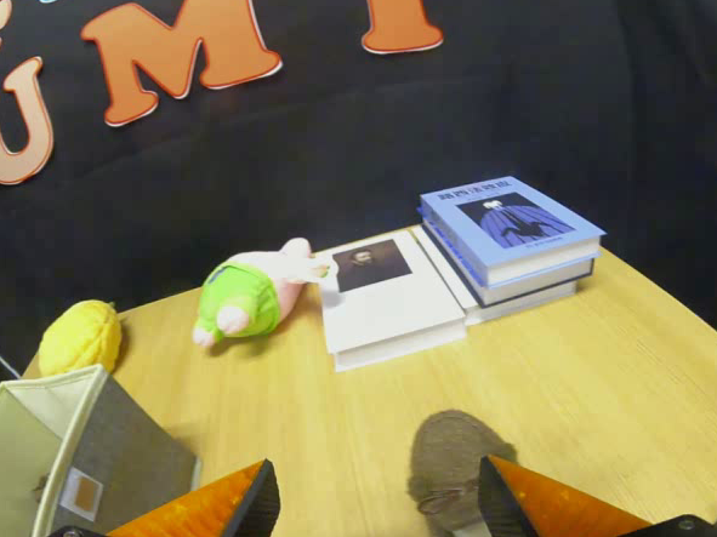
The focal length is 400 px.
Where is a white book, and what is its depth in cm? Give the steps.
Pixel: (390, 303)
Endpoints: (323, 313), (442, 281)
Span in the image = √((442 − 323)² + (313 − 281)²) = 123 px
True span ≈ 15.9 cm
Depth = focal length × true span / span in the image = 400 × 15.9 / 123 = 51.7 cm
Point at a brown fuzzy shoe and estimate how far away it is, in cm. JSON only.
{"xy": [454, 440], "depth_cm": 27.1}
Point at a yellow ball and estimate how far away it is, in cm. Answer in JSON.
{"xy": [81, 340], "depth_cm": 49.1}
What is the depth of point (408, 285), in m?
0.51
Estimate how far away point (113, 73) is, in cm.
50.5
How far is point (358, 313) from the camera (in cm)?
48.3
